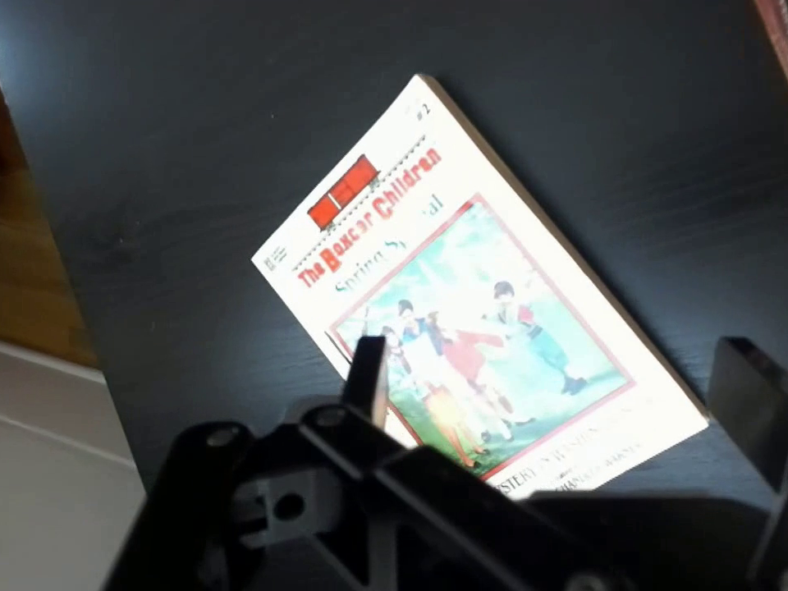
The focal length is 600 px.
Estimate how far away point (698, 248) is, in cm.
24.9
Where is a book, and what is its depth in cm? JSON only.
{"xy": [470, 303], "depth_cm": 27.9}
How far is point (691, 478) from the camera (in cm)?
27.1
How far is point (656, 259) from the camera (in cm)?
25.6
